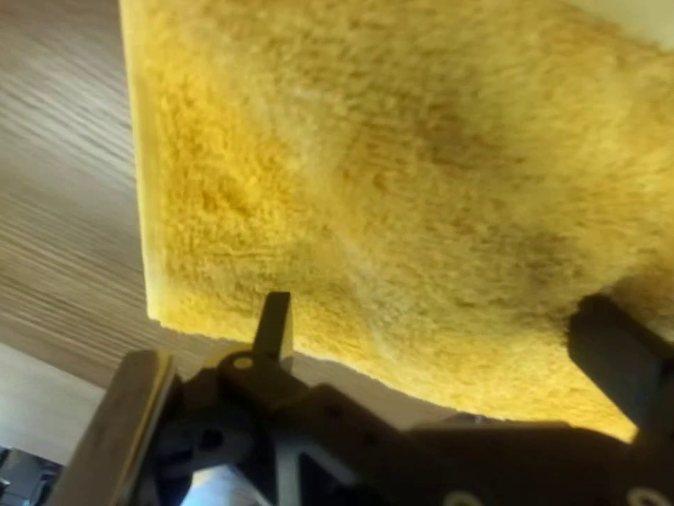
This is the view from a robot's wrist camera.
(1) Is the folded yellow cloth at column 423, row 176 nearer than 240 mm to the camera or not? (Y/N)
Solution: Y
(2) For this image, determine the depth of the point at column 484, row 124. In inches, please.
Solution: I'd estimate 4.6 in.
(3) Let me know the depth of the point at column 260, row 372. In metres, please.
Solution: Approximately 0.113 m.
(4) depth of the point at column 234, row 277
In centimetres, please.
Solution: It's about 15.2 cm away.
